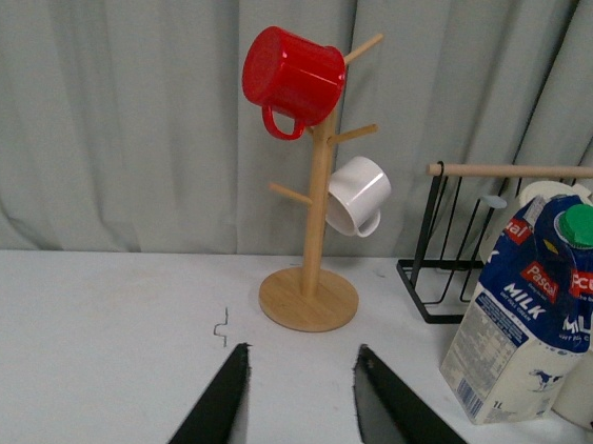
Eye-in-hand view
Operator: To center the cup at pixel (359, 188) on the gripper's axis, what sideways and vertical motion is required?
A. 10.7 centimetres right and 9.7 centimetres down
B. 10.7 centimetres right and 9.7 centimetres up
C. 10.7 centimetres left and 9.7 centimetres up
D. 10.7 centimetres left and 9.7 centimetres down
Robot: A
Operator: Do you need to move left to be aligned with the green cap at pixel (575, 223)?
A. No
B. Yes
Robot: A
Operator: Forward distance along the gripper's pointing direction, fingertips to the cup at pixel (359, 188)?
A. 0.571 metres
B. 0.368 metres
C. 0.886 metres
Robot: B
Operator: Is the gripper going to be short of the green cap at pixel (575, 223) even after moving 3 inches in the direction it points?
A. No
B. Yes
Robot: B
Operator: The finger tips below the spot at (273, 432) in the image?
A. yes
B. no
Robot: B
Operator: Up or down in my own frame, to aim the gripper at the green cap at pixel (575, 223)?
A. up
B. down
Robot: B
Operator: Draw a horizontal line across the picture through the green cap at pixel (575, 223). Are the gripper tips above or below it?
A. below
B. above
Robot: A
